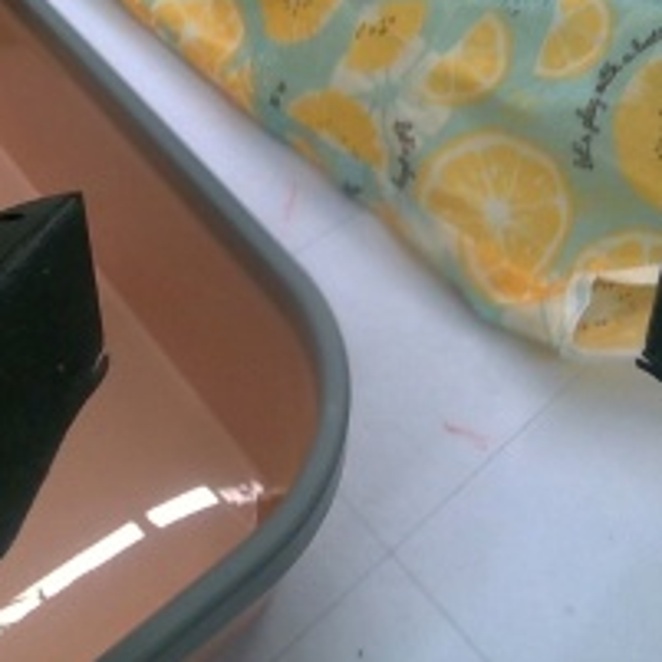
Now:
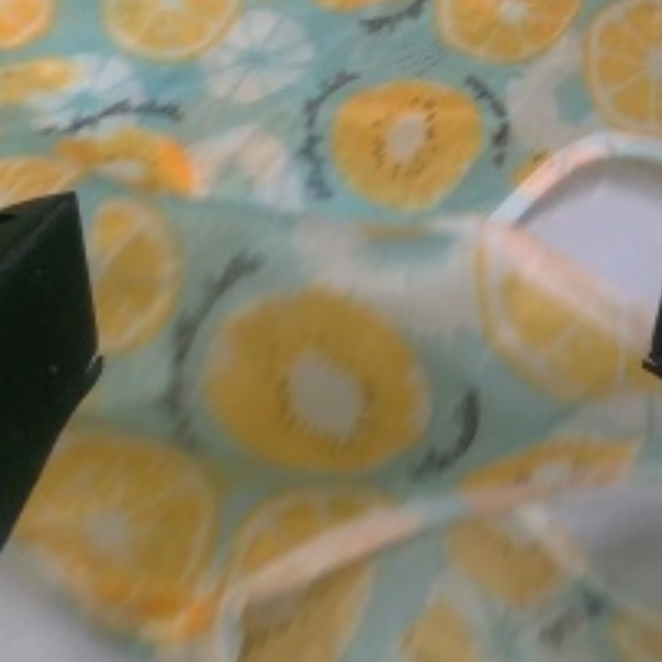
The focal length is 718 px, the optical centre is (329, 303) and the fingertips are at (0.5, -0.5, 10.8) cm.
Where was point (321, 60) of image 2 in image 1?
[650, 3]
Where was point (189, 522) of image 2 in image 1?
[548, 232]
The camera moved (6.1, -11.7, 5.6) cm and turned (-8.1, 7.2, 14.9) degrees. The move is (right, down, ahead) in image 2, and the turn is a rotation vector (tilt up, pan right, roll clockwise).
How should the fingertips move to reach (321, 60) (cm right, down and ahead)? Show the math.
Same point in image 1: (650, 3)
Lens distortion: small
Without the rotation = (650, 3) rotated by (8.1, -7.2, -14.9) degrees = (466, -174)
Disparity in y = -174 - 60 = -234 px
Pixels from centre = -174 - 303 = -477 px
Depth = (focal length · move down - pixels from centre · move ahead) / disparity = (718 · (-11.7) - (-477) · 5.6) / (-234) = (-8400.6 - (-2671.2)) / (-234) = -5729.4 / (-234) = 24.5 cm
Right of the camera = (x - centre x) · depth / focal length = (321 - 329) · 24.5 / 718 = -0.3 cm
Down from the camera = (y - centre y) · depth / focal length = (60 - 303) · 24.5 / 718 = -8.3 cm
Offset = (right, down, depth) - fingertips = (-0.3, -8.3, 24.5) - (0.5, -0.5, 10.8) = (-0.8, -7.8, 13.7) cm
Between the fingers? no
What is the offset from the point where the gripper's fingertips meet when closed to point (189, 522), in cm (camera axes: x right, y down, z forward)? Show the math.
Same point in image 1: (548, 232)
Lens distortion: small
Without the rotation = (548, 232) rotated by (8.1, -7.2, -14.9) degrees = (420, 89)
Disparity in y = 89 - 522 = -433 px
Pixels from centre = 89 - 303 = -214 px
Depth = (focal length · move down - pixels from centre · move ahead) / disparity = (718 · (-11.7) - (-214) · 5.6) / (-433) = (-8400.6 - (-1198.4)) / (-433) = -7202.2 / (-433) = 16.6 cm
Right of the camera = (x - centre x) · depth / focal length = (189 - 329) · 16.6 / 718 = -3.2 cm
Down from the camera = (y - centre y) · depth / focal length = (522 - 303) · 16.6 / 718 = 5.1 cm
Offset = (right, down, depth) - fingertips = (-3.2, 5.1, 16.6) - (0.5, -0.5, 10.8) = (-3.7, 5.6, 5.8) cm
Between the fingers? no
